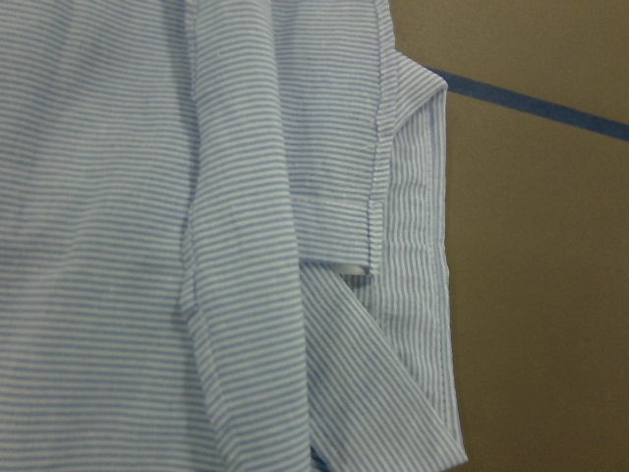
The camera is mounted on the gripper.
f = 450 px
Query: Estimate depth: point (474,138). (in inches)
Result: Somewhere near 8.8 inches.
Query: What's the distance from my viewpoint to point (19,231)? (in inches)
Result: The camera is 6.3 inches from point (19,231).
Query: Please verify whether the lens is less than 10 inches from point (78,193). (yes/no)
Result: Yes.
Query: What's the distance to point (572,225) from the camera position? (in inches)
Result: It's about 9.0 inches away.
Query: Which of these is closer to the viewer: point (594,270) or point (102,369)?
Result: Looks like point (102,369).
